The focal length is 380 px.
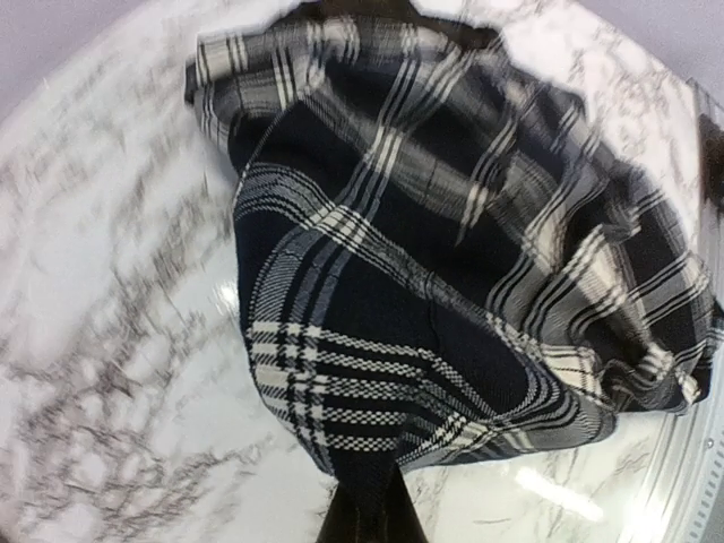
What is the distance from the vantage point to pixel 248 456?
0.21 meters

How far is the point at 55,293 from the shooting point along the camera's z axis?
220 millimetres

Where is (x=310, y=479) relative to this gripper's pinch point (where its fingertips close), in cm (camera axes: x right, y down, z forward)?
(-3.7, 6.8, 11.5)

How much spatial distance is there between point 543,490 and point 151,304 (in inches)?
11.76

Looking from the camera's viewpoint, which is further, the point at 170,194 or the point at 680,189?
the point at 680,189

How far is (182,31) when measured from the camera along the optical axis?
1.038 feet

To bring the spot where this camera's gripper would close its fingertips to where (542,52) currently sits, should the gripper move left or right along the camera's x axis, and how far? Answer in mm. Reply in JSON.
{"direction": "right", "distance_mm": 206}

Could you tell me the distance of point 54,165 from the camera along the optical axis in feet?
0.82

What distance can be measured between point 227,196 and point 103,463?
0.683ft

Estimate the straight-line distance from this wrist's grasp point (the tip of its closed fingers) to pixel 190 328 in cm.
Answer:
17.9

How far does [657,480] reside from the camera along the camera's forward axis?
0.23 meters

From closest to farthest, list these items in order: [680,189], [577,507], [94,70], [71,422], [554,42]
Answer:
[71,422] → [577,507] → [94,70] → [680,189] → [554,42]

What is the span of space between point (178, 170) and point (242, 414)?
0.19m

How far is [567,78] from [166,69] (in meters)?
0.43

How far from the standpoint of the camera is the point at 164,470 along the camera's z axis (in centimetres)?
19.7

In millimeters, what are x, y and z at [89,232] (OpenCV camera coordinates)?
(-214, -36, 238)

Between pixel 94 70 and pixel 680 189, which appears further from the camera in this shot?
pixel 680 189

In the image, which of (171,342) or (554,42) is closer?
(171,342)

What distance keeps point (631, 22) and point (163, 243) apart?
2.381ft

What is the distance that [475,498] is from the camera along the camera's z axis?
0.21m

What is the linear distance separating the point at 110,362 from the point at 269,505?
0.460ft

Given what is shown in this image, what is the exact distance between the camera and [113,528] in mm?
177

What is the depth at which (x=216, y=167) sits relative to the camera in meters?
0.27

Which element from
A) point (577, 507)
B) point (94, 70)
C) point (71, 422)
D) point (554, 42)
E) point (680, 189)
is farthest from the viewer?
point (554, 42)

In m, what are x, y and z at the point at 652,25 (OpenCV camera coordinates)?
(0.468, -0.420, 0.413)

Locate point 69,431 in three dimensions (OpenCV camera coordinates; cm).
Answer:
(-20.6, 10.5, 19.2)

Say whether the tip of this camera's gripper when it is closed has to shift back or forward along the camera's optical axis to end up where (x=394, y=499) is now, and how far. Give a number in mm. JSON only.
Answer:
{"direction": "back", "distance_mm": 21}
